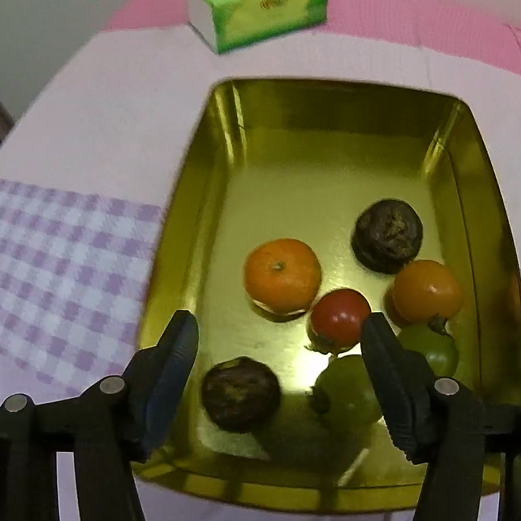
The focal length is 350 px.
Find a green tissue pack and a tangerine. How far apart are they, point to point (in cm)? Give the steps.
Green tissue pack: at (260, 3), depth: about 28.0 cm
Tangerine: at (282, 276), depth: about 16.4 cm
Offset in the image plane: about 23.7 cm
Depth offset = 28.0 - 16.4 = 11.6 cm
Distance = sqrt(offset in the image plane^2 + depth offset^2) = sqrt(23.7^2 + 11.6^2) = 26.4 cm
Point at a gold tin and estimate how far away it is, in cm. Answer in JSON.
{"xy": [330, 112], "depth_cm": 22.9}
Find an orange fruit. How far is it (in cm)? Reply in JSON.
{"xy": [425, 291], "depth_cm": 15.8}
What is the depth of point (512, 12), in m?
0.338
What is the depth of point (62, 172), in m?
0.244
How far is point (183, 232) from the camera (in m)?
0.183
